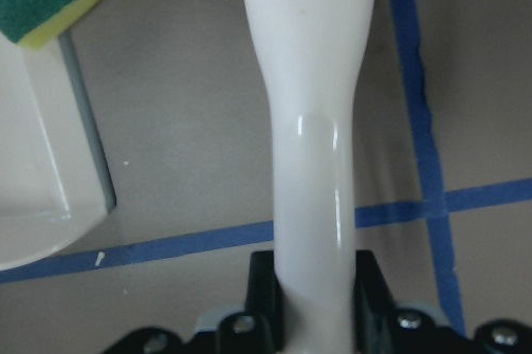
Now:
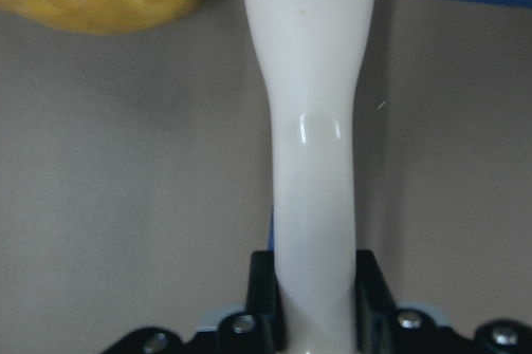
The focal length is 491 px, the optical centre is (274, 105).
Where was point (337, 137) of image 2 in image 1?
moved
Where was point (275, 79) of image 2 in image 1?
moved
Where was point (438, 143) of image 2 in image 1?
out of view
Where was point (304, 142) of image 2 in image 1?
moved
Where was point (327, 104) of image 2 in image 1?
moved
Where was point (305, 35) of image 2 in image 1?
moved
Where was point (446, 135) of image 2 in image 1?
out of view
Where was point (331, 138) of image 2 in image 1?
moved
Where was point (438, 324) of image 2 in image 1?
on the gripper
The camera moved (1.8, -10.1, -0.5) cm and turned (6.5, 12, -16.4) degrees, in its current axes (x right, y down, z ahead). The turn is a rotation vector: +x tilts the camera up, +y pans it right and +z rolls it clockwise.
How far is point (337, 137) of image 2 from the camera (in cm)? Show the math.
Same point in image 1: it moved, so can't triangulate
Estimated depth ≈ 12.9 cm
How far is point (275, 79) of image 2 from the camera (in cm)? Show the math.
Same point in image 1: it moved, so can't triangulate
Estimated depth ≈ 13.1 cm
